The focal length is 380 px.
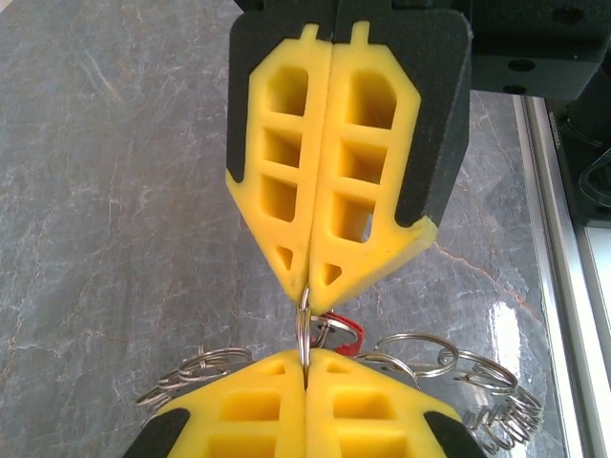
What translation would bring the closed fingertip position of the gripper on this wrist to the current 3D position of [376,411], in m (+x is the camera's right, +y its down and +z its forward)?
(0.013, 0.000, -0.022)

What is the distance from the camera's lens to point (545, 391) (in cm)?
23.1

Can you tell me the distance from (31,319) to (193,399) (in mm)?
299

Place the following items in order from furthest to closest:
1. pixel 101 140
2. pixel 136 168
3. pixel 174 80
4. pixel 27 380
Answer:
pixel 174 80 > pixel 101 140 > pixel 136 168 > pixel 27 380

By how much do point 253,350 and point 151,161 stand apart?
217mm

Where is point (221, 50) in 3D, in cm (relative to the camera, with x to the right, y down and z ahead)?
(-9.6, -21.9, 45.4)

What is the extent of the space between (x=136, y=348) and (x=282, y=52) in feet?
0.837

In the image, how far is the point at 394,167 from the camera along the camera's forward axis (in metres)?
0.075

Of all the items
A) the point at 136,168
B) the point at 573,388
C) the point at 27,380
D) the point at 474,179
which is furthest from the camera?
the point at 136,168

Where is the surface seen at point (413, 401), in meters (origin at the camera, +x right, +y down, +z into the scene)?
(0.020, 0.031, 0.066)

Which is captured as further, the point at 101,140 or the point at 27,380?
the point at 101,140

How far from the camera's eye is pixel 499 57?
99 millimetres

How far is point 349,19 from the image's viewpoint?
0.073 meters

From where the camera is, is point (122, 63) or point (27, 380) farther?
point (122, 63)

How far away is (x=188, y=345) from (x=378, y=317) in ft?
0.452

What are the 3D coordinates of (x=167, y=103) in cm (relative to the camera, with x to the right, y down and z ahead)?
(-14.7, -13.9, 41.2)

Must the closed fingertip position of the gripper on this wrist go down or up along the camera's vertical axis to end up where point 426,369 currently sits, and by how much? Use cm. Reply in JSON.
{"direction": "down", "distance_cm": 5.6}

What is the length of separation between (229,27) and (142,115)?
0.174 m

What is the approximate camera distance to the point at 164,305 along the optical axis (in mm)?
287

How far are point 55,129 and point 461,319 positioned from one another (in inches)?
17.49

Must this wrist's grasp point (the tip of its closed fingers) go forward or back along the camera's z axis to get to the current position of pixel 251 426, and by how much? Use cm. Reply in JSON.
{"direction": "back", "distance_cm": 3.4}

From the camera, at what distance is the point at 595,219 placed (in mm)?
281

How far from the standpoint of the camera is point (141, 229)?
1.073ft

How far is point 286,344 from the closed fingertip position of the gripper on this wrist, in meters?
0.176

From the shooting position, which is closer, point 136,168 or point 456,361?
point 456,361

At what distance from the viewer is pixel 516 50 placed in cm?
9.7

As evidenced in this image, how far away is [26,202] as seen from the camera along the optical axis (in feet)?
1.172
